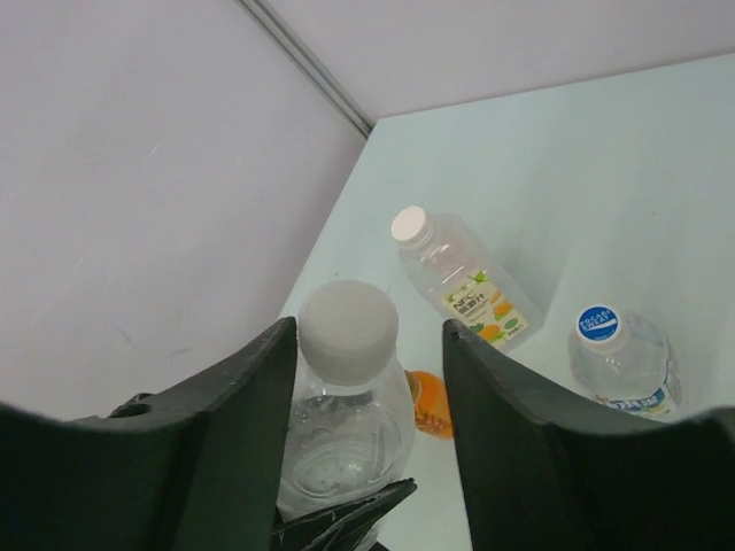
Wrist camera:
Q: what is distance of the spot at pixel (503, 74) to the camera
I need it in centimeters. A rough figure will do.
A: Roughly 73 centimeters from the viewpoint.
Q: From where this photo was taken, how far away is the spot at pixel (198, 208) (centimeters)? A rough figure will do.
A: 80 centimeters from the camera.
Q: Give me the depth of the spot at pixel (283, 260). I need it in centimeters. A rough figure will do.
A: About 93 centimeters from the camera.
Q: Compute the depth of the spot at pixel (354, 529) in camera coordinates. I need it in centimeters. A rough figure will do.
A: Somewhere near 21 centimeters.
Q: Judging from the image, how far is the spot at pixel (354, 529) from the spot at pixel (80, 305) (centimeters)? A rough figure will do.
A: Looks like 65 centimeters.
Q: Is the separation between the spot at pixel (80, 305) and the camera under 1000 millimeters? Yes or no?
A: yes
